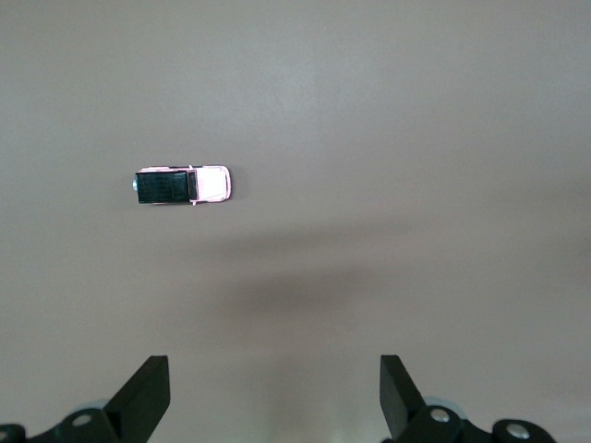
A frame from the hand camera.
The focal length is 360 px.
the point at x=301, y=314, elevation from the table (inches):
0.0
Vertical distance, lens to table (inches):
21.1
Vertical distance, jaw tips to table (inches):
15.3
